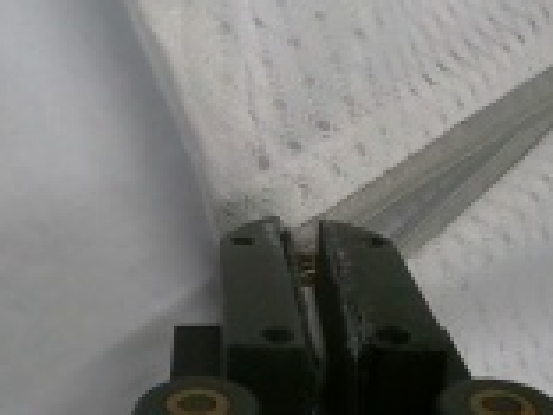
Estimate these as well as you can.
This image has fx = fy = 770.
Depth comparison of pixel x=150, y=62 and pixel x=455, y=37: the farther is pixel x=455, y=37.
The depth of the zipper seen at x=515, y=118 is 7.9 in.
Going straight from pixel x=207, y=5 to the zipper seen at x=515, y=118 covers 3.8 in.
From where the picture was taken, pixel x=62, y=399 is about 4.5 in away.
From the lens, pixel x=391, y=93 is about 6.8 in away.
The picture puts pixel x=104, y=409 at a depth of 4.7 in.
